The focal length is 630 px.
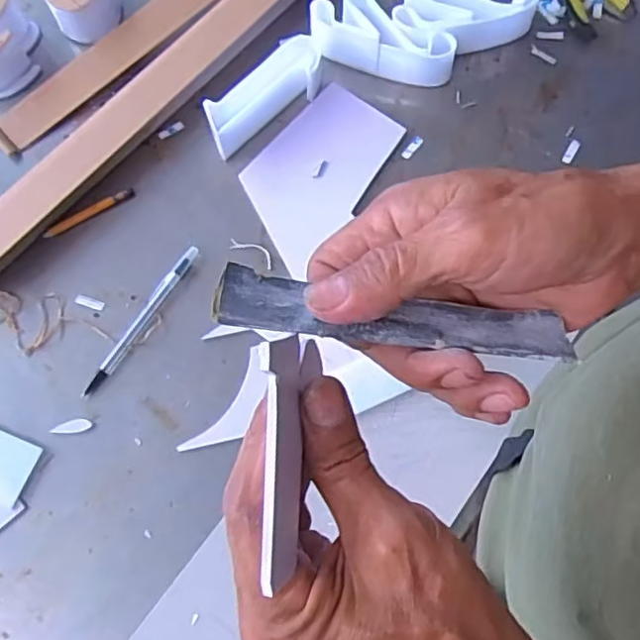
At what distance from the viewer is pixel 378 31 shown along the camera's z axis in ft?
1.877

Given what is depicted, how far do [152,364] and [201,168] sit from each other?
7.44 inches

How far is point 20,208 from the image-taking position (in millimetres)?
540

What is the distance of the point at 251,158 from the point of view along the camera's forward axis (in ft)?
1.908

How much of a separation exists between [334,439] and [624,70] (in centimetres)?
55.2

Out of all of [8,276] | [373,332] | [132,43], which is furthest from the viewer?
[132,43]

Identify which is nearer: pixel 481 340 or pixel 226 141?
pixel 481 340

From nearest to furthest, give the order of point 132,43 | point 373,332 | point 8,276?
point 373,332
point 8,276
point 132,43

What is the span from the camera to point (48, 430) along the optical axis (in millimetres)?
501

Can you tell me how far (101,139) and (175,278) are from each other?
15.6 centimetres

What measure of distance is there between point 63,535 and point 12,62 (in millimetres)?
442

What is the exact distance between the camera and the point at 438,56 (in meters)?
0.564

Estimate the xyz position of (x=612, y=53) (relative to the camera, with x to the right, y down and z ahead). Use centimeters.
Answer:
(28.4, -25.9, 60.8)

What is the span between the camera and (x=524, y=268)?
0.218m

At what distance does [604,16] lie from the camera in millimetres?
618

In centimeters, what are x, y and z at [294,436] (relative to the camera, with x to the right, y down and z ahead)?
(-0.9, 4.3, 23.1)

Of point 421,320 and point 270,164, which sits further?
point 270,164

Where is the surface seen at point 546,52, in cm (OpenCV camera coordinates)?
(22.0, -26.1, 61.0)

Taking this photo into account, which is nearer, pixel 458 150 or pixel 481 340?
pixel 481 340

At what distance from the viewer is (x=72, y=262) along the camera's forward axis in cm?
54.5

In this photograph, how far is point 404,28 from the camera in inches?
22.56

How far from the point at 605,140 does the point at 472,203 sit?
1.426 feet

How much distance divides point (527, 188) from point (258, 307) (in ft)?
0.350
